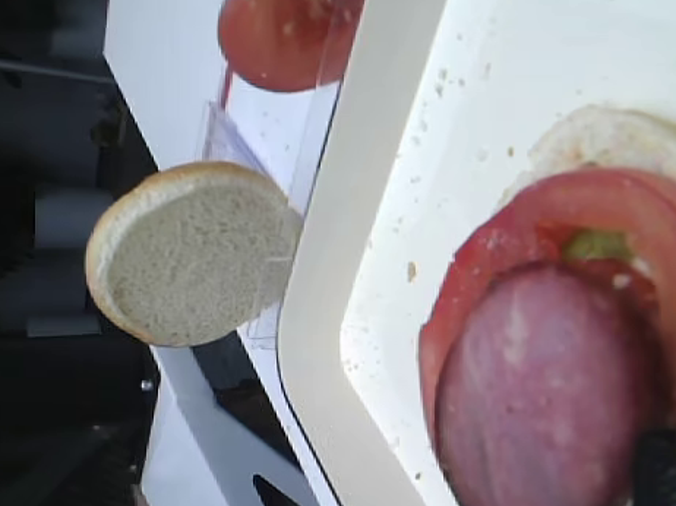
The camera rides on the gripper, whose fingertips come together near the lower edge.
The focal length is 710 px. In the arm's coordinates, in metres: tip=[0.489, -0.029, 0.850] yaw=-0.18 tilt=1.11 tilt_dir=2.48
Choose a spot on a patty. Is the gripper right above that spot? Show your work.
Patty: at (542, 405)
Where the gripper would land: (524, 466)
Gap right in the picture ≈ 0.005 m
Gap up in the picture ≈ 0.012 m
Picture right, in the arm's axes = (cos(yaw), sin(yaw)) = (cos(-0.18), sin(-0.18)) = (0.984, -0.179)
Picture up, in the arm's axes = (-sin(yaw), cos(yaw)) = (0.179, 0.984)
Move = gap right * picture right + gap up * picture up = 0.005 * (0.984, -0.179) + 0.012 * (0.179, 0.984) = (0.007, 0.011) m
Target = tip + move = (0.489, -0.029) + (0.007, 0.011) = (0.496, -0.018) m
Length of the move = sqrt(0.007^2 + 0.011^2) = 0.013 m
Lined up (within 0.02 m)? 0.013 < 0.02, so yes
